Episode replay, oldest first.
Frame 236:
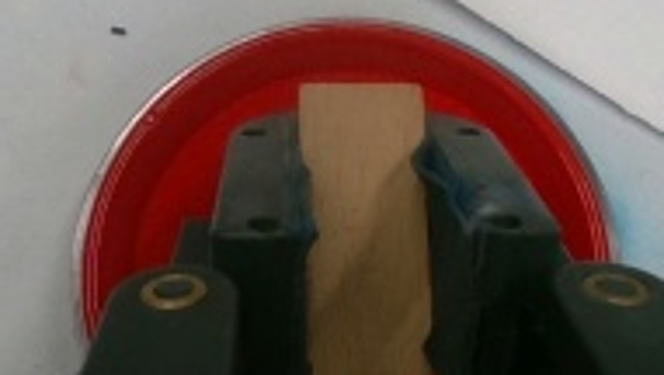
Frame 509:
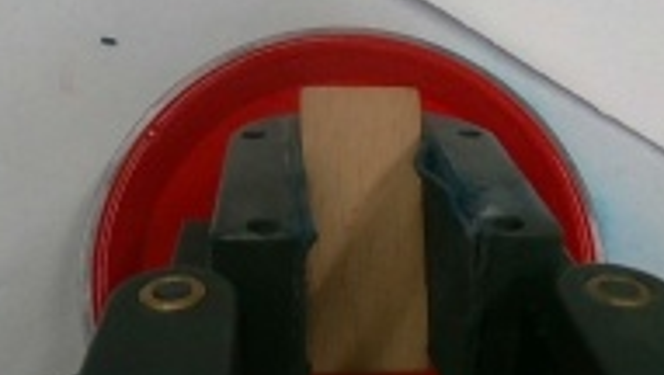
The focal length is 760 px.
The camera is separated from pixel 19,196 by 12.7 cm.
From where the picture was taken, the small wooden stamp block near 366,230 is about 9.5 cm away.
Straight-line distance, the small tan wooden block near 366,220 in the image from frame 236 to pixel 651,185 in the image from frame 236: 5.6 cm.
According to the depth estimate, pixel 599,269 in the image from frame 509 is 8.1 cm from the camera.
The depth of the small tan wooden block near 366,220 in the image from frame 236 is 9.8 cm.
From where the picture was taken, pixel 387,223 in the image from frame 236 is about 9.8 cm away.
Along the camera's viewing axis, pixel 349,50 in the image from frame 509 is 12.2 cm out.
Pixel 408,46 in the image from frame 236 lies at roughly 11.7 cm from the camera.
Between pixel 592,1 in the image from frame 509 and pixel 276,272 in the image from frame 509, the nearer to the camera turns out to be pixel 276,272 in the image from frame 509.
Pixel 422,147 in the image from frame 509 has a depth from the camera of 9.7 cm.
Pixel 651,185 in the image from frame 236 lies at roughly 12.6 cm from the camera.
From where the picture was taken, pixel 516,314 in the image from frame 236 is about 8.2 cm away.
